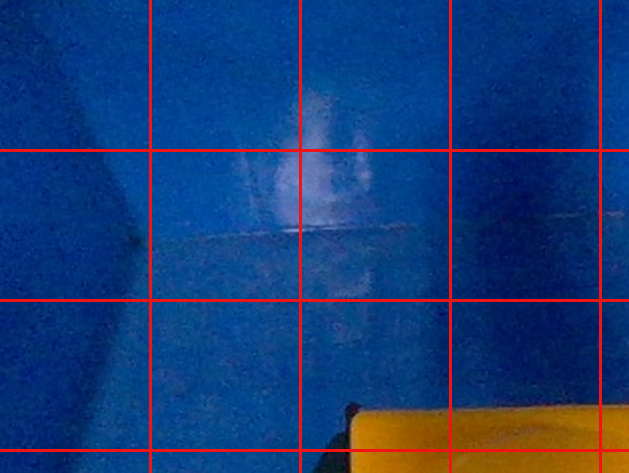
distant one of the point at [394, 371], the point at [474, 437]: The point at [394, 371].
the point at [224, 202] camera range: 49.6 centimeters.
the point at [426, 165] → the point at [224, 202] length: 12.3 centimeters.
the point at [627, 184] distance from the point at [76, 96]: 31.4 centimeters.
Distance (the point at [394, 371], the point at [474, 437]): 34.7 centimeters.
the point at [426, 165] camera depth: 47.0 centimeters.
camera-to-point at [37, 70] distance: 42.9 centimeters.
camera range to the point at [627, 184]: 46.2 centimeters.
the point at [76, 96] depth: 45.6 centimeters.
